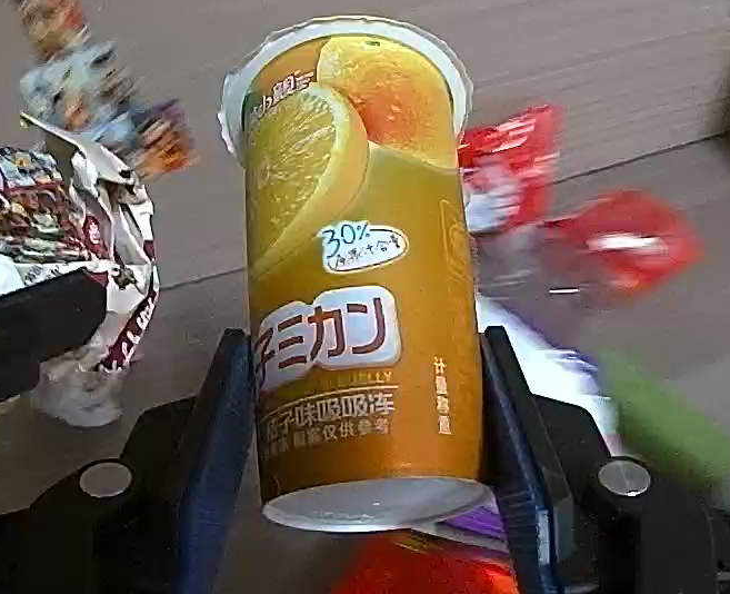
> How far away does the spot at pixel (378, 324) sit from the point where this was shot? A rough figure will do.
101 mm or so.
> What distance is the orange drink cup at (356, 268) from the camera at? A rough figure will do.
105 mm, roughly.
